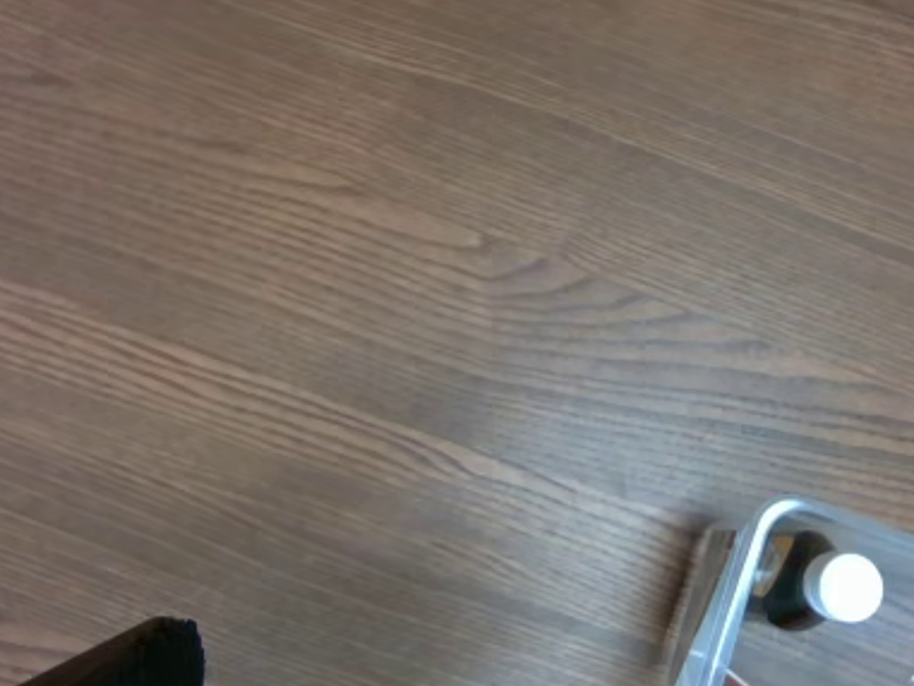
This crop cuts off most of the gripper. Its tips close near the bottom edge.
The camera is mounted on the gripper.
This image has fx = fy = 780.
- What move in the plane at right angles to the fingers makes the tool tip face the container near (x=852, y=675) head-on?
- Right: 166 millimetres / down: 281 millimetres
- Tell me how much farther the gripper must advance to line up with the container.
- About 266 millimetres
